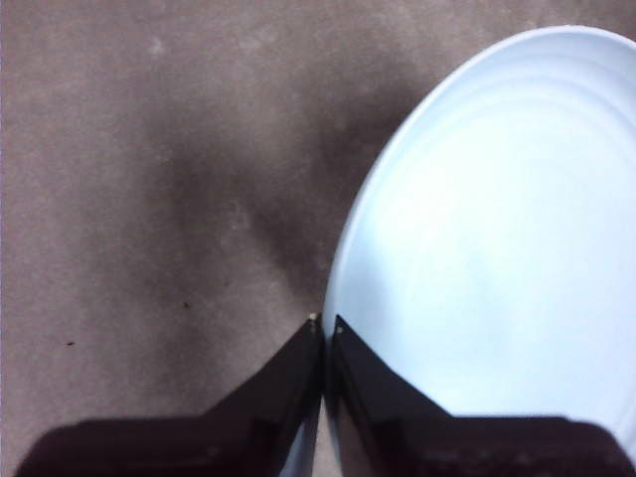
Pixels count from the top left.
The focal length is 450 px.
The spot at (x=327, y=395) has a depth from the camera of 120mm.
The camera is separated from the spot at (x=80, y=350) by 287mm.
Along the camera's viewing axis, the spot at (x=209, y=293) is 305mm out.
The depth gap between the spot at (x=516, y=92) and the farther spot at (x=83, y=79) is 169mm.
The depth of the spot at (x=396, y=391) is 87mm.
